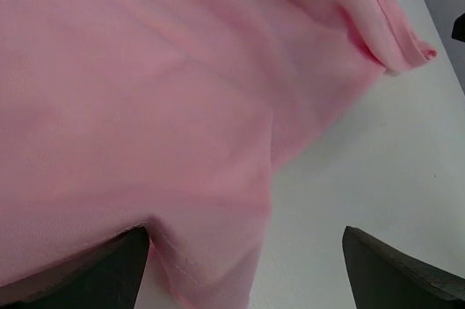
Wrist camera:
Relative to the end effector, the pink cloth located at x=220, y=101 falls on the left.
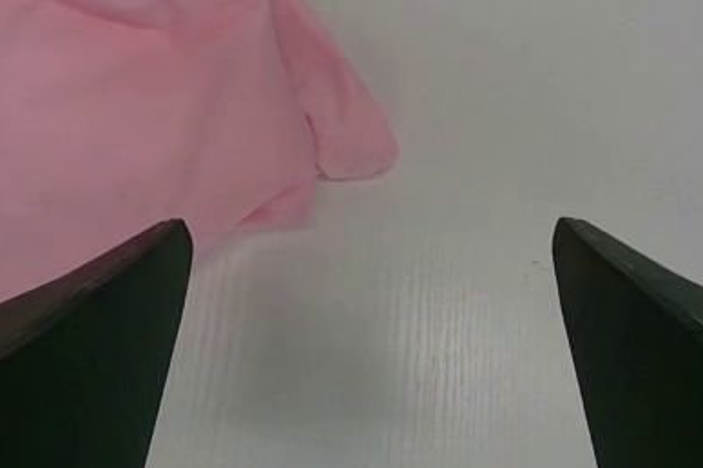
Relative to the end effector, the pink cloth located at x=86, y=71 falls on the left.
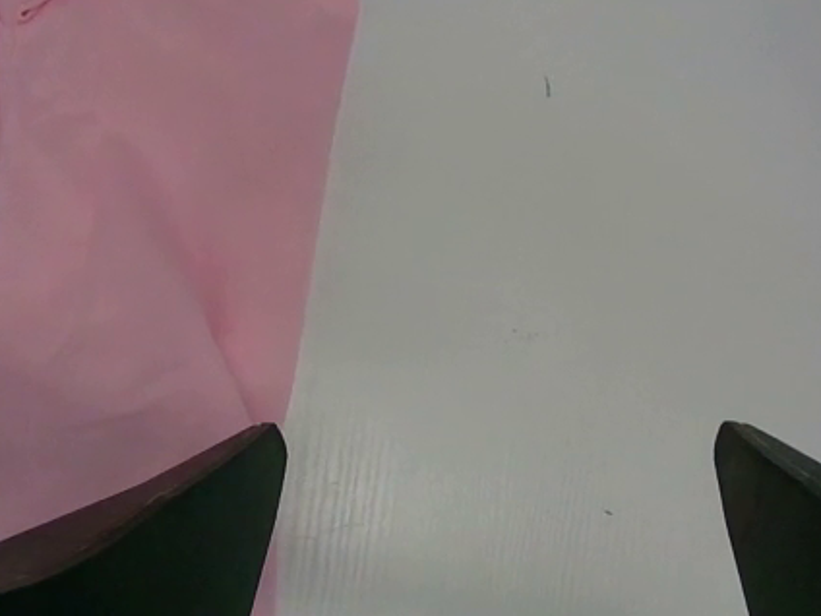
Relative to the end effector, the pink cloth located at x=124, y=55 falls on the left.
